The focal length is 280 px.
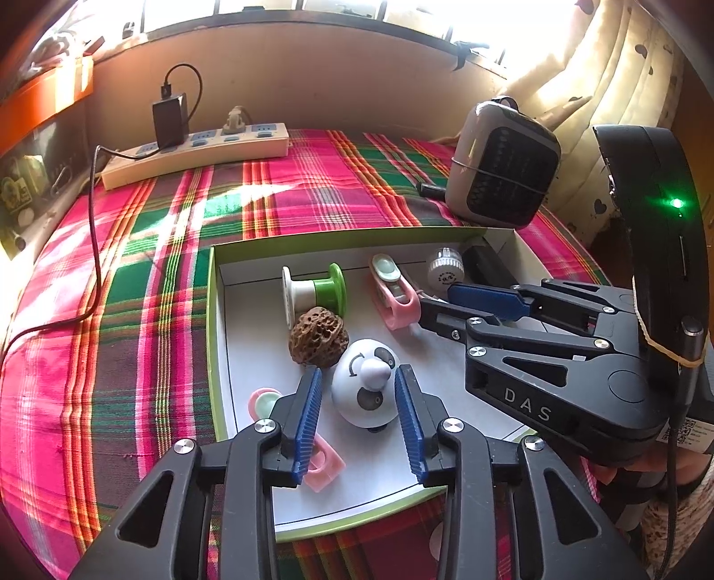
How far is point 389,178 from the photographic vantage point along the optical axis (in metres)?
0.301

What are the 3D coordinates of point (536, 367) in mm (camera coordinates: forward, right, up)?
(87, 69, -25)

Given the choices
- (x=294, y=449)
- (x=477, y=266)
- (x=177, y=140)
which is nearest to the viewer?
(x=294, y=449)

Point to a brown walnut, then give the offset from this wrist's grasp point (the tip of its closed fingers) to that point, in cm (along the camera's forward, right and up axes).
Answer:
[317, 336], offset (-0.4, -1.8, 1.9)

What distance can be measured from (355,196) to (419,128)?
330 millimetres

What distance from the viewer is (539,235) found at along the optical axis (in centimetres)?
30.5

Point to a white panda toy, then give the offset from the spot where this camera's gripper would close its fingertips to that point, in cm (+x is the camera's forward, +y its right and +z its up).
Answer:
(364, 388), offset (-1.2, 0.3, -0.3)

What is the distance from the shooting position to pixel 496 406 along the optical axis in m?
0.089

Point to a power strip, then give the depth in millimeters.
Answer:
(196,149), 242 millimeters

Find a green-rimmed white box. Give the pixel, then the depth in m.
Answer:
(213,285), 0.127 m

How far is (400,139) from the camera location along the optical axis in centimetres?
41.9

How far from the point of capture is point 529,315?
13.8 cm

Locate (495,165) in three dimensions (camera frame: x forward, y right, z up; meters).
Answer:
(0.212, 0.131, 0.130)

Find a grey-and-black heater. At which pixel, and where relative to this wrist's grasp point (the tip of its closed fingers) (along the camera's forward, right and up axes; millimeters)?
(504,164), offset (80, 140, 166)

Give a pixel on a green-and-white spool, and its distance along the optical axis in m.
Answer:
[312,292], 0.140 m

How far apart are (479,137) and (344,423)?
25.1 centimetres

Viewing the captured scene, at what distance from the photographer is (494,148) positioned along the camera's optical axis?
200 mm

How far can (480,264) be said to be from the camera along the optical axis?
0.191m

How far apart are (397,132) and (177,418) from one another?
21.33 inches

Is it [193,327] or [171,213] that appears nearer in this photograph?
[193,327]

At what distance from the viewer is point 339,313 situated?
14.2 centimetres

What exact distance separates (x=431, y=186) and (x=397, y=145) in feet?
0.528

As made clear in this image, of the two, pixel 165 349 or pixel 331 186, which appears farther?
pixel 331 186
